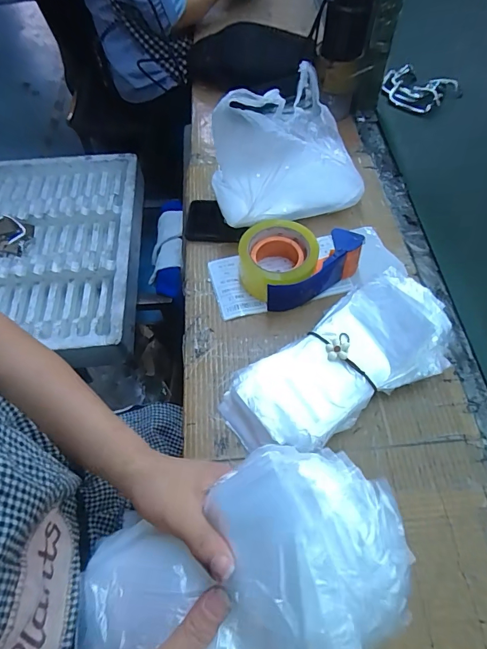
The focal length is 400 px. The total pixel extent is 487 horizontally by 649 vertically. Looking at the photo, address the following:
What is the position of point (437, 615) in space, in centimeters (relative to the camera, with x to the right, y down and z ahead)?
(17.2, 25.7, 34.7)

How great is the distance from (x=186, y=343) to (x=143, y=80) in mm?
864

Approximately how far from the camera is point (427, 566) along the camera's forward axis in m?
0.366

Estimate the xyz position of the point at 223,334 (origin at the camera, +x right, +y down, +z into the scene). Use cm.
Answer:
(-2.5, 1.2, 50.8)

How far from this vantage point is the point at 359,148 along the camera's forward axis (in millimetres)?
694

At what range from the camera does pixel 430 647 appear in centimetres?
33.8

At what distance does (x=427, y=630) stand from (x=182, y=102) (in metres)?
1.112

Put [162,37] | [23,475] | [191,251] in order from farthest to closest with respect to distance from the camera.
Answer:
[162,37], [191,251], [23,475]

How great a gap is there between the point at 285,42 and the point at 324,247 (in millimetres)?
501

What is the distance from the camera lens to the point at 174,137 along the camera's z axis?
1.095 m

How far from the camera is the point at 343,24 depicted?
630 millimetres

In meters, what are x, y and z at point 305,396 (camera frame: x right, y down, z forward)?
(0.067, 0.076, 0.421)

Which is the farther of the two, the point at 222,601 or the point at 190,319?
the point at 190,319

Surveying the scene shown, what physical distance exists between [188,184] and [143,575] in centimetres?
55.8

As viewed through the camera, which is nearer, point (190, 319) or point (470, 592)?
point (470, 592)

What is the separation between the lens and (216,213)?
60.8 cm

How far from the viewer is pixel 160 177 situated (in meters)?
1.209

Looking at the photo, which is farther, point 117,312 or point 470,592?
point 117,312

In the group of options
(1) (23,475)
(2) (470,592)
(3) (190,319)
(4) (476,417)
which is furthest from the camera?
(3) (190,319)

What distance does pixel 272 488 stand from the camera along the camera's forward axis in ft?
0.884

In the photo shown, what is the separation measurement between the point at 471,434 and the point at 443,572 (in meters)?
0.142

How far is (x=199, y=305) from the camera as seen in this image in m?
0.535

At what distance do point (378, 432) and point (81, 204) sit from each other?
2.690 feet
